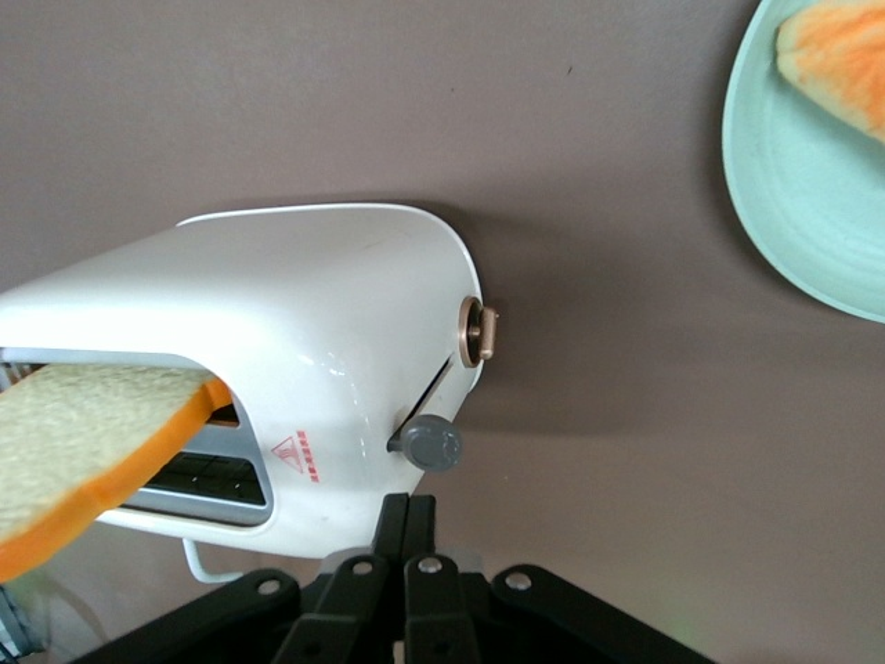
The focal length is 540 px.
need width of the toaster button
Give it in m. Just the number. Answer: 0.024
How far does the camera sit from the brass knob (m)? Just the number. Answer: 0.293
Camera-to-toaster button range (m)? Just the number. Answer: 0.201
